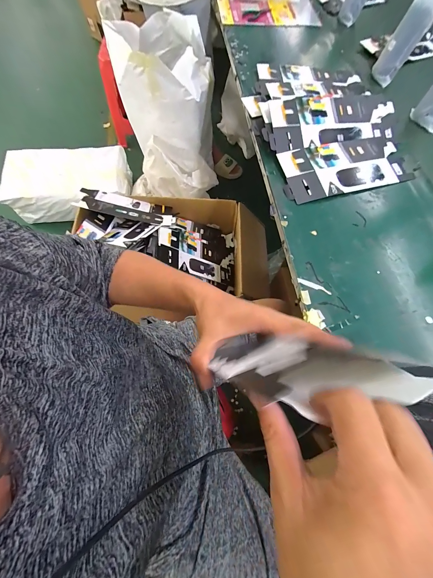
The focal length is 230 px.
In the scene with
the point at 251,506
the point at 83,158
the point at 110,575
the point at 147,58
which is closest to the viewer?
the point at 110,575

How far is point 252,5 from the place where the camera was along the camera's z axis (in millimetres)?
893

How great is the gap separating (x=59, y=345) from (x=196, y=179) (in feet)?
3.489

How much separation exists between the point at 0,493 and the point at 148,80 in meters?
1.198

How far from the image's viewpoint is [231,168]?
1551mm

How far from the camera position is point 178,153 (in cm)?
108.7

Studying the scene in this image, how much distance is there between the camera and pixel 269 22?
88.1 centimetres

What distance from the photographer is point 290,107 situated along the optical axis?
579mm

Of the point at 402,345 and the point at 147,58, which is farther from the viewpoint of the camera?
the point at 147,58

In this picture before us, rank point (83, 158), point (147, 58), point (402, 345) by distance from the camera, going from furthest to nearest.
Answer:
point (83, 158) > point (147, 58) > point (402, 345)

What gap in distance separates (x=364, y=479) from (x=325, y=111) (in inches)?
30.07

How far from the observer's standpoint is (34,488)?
18.5cm

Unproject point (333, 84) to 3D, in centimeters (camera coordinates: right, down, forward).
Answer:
(35.5, -61.9, 71.0)

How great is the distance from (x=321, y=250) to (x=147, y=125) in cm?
106.4

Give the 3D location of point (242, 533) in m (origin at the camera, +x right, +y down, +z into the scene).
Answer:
(0.048, 0.450, 0.431)

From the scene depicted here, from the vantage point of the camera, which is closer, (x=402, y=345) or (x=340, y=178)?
(x=402, y=345)

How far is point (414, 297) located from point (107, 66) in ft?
5.828

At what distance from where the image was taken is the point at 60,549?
0.194m

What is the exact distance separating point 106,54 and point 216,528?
1906mm

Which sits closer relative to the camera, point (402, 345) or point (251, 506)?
point (402, 345)

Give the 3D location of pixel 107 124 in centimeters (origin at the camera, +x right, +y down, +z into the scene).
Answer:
(-81.6, -123.2, 175.7)

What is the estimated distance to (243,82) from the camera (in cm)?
73.7

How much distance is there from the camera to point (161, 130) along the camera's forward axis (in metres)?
1.084
